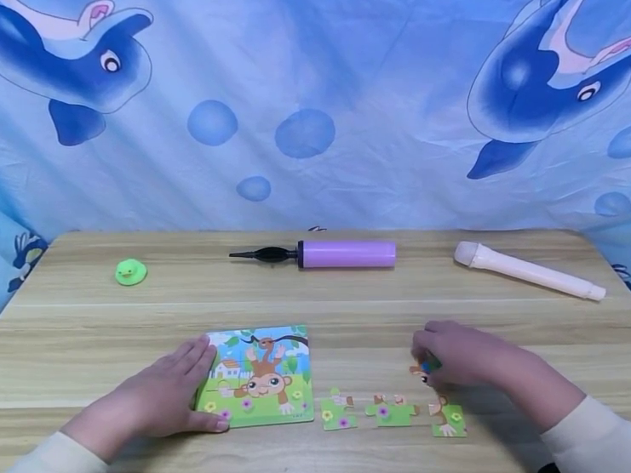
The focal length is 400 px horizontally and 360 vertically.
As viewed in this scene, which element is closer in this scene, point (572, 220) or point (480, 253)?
point (480, 253)

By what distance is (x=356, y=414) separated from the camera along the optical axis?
0.490 meters

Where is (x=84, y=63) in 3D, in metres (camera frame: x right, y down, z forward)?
(-0.283, -0.235, 0.493)

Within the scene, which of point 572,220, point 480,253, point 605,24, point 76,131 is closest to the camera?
point 605,24

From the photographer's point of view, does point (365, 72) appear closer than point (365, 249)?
Yes

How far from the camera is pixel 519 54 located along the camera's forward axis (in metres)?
0.464

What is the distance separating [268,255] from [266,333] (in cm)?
15.5

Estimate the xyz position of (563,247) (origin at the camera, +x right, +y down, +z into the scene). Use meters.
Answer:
(0.461, 0.023, 0.727)

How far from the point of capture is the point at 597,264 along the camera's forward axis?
685mm

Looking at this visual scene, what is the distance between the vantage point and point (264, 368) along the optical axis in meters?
0.537

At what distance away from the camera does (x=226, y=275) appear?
2.195ft

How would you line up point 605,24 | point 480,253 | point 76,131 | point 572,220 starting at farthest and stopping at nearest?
point 572,220 → point 480,253 → point 76,131 → point 605,24

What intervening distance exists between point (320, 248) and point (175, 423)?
1.130ft

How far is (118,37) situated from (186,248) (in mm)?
379

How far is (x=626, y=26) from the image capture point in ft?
1.491

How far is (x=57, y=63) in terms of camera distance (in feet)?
1.629

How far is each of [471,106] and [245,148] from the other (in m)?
0.324

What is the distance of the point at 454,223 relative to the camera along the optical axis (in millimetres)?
741

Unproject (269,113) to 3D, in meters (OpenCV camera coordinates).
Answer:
(-0.065, -0.192, 0.559)

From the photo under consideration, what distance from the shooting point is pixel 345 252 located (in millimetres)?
657

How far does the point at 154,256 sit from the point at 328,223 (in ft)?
1.054

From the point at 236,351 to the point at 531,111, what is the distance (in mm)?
546

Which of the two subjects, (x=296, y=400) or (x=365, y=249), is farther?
(x=365, y=249)
